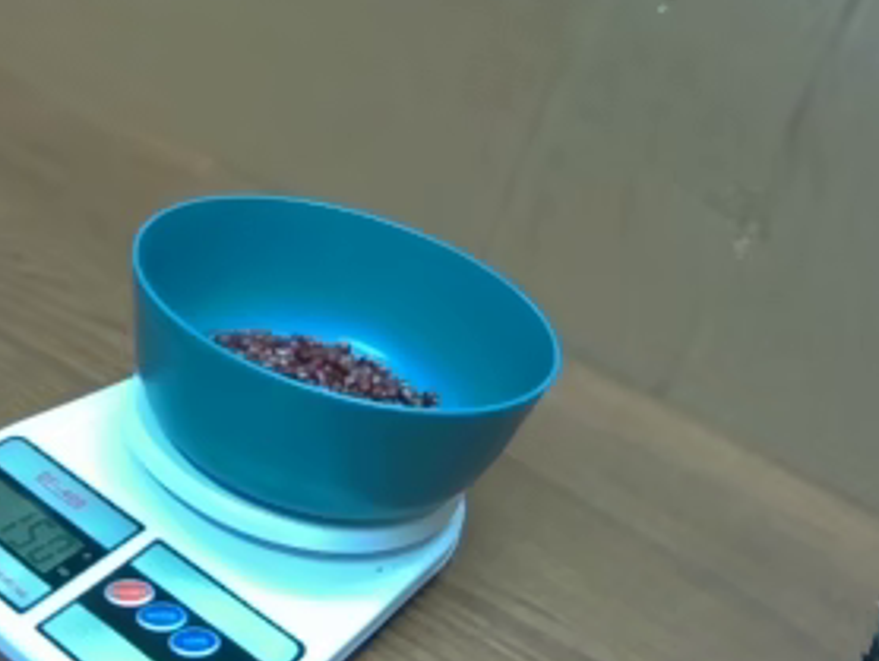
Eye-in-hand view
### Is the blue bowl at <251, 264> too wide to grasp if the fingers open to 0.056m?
Yes.

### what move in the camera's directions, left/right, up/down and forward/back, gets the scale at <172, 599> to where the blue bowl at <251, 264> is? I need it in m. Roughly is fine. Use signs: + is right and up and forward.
0.01, 0.11, 0.12

